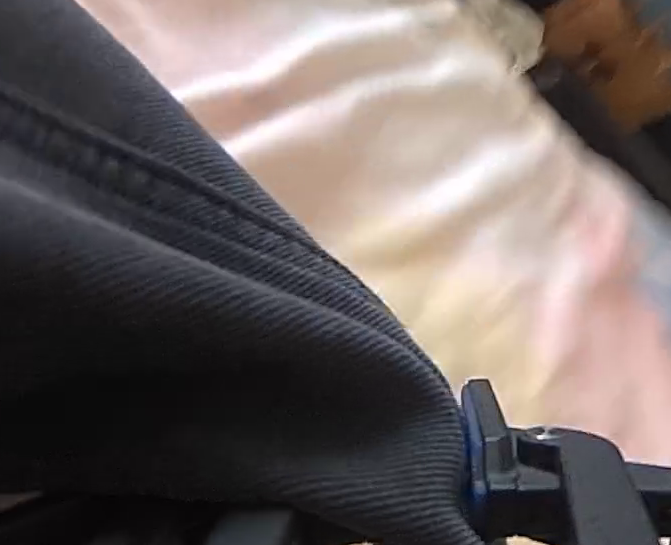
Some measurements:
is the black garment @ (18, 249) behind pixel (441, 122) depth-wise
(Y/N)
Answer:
N.
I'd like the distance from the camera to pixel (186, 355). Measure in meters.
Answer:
Depth: 0.078 m.
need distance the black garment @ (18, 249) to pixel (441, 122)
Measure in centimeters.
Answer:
That's roughly 41.4 cm.
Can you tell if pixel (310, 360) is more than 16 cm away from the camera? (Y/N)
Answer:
N.
